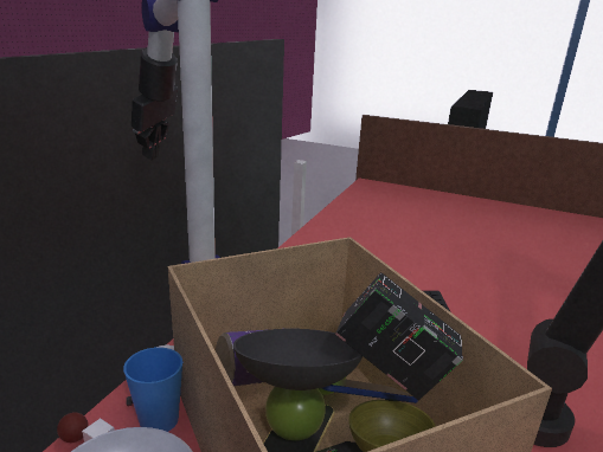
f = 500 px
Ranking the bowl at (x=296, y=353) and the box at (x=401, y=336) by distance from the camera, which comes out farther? the bowl
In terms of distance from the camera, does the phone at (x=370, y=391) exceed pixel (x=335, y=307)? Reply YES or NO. NO
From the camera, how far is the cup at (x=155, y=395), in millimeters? 663 millimeters
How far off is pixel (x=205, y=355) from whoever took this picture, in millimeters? 560 millimeters
